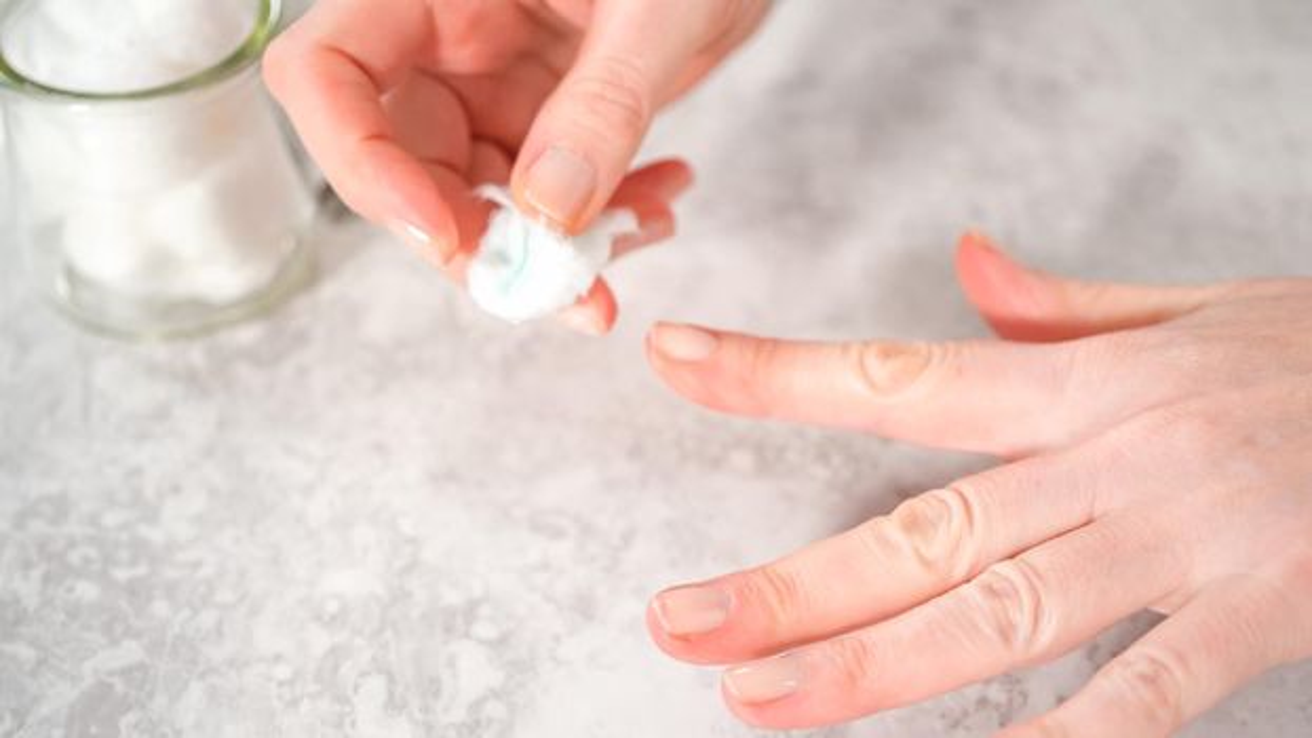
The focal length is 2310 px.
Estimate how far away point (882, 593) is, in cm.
42.6
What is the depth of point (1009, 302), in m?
0.475
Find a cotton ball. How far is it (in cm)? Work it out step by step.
Pixel: (538, 260)
Opposite edges: (469, 279), (635, 232)
Apparent size = √((635 - 469)² + (279 - 232)²) = 173 px
True size ≈ 3.3 cm
Depth = focal length × true size / apparent size = 2310 × 3.3 / 173 = 44.1 cm
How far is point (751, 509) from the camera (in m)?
0.461
